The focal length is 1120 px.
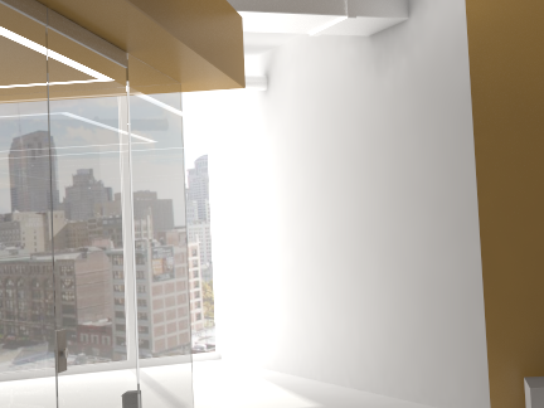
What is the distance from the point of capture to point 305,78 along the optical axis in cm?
1454

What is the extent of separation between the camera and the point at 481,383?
10737mm

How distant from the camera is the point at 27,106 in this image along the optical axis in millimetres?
6535

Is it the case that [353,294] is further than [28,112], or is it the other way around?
[353,294]

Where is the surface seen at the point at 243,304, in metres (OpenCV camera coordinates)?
(-0.41, 1.50, 17.02)

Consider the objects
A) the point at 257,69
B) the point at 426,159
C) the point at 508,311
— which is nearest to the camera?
the point at 508,311

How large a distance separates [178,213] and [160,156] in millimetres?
708

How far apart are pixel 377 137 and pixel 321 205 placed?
180 cm

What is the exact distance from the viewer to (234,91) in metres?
17.1

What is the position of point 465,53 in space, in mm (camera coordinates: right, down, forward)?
(1894, -1476, 10791)

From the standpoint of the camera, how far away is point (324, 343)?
46.7ft

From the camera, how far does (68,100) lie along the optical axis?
7.25 meters

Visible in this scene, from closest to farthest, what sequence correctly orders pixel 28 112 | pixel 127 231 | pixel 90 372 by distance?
1. pixel 28 112
2. pixel 90 372
3. pixel 127 231

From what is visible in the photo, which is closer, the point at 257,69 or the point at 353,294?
the point at 353,294

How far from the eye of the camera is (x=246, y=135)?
1670 centimetres

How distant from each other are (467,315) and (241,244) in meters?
6.58

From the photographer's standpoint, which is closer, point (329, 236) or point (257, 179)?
point (329, 236)

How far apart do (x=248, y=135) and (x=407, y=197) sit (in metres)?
5.00

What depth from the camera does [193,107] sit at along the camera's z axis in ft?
59.7

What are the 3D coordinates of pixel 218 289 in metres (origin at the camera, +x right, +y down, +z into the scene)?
(-0.84, 1.35, 18.12)

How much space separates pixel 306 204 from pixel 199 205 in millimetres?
3853

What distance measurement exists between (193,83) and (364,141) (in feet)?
10.4

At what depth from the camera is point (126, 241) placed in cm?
839
